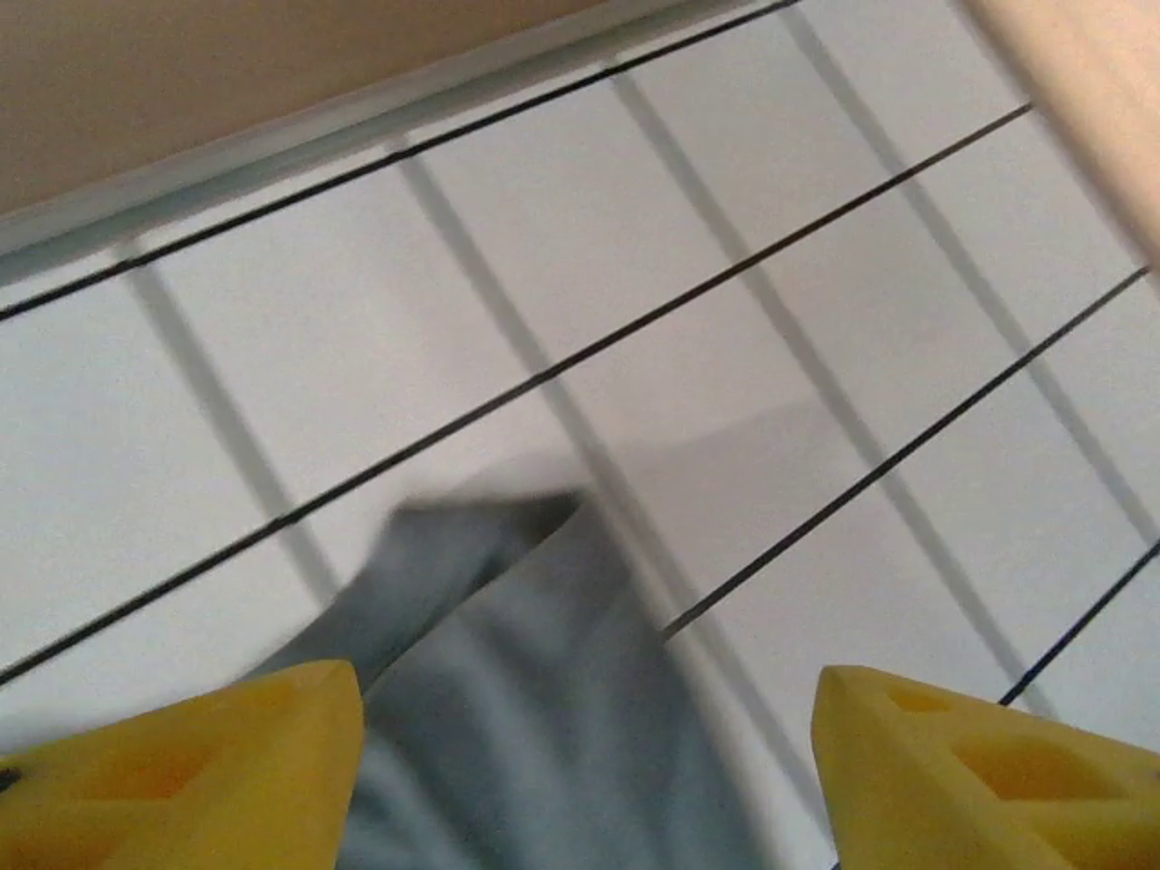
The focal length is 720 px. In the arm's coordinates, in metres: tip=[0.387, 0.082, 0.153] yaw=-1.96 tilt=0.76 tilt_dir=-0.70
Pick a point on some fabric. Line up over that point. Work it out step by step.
Fabric: pixel (537, 738)
Spot straight below the gripper: (457, 658)
Offset right in the image ≈ 0.026 m
Offset up in the image ≈ -0.025 m
Image right, in the arm's axes = (cos(yaw), sin(yaw)) = (cos(-1.96), sin(-1.96)) = (-0.379, -0.925)
Image up, in the arm's axes = (-sin(yaw), cos(yaw)) = (0.925, -0.379)
Move = offset right × image right + offset up × image up = 0.026 × (-0.379, -0.925) + (-0.025) × (0.925, -0.379) = (-0.033, -0.015) m
New position = tip + move = (0.387, 0.082) + (-0.033, -0.015) = (0.354, 0.067) m
Length of the move = √((-0.033)² + (-0.015)²) = 0.036 m
Lined up before the move (within 0.02 m)? 0.036 ≥ 0.02, so no
